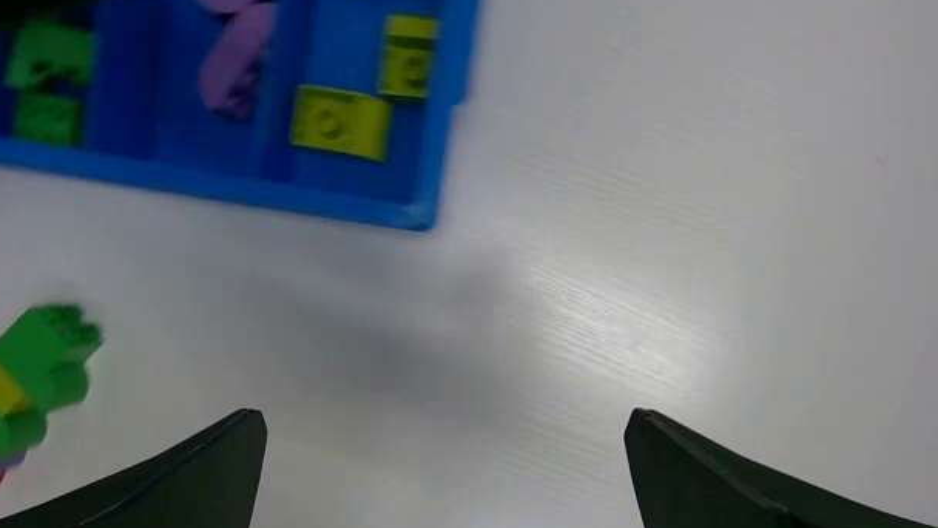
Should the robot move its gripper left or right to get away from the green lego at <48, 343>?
right
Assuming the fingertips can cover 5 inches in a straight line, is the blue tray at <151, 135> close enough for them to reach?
no
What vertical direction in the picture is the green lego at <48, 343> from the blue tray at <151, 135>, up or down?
down
